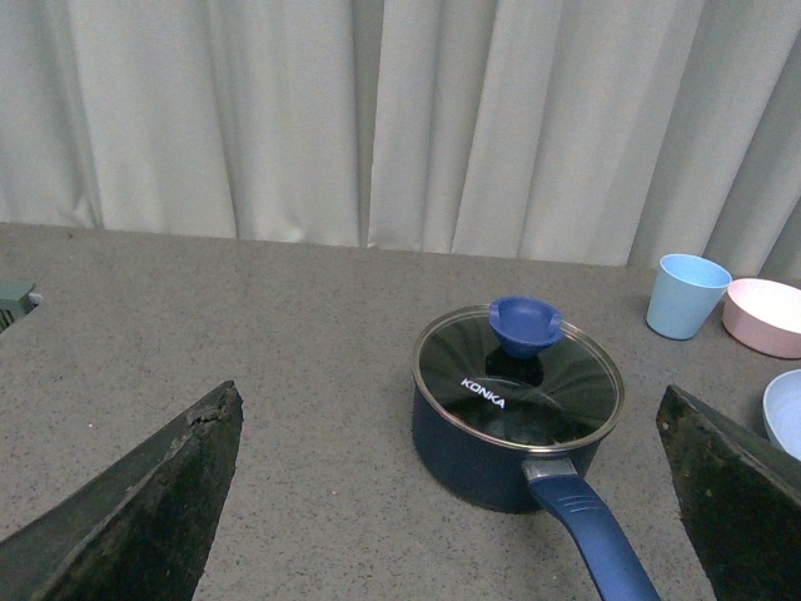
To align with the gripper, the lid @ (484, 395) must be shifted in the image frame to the left.
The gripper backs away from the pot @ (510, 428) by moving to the left.
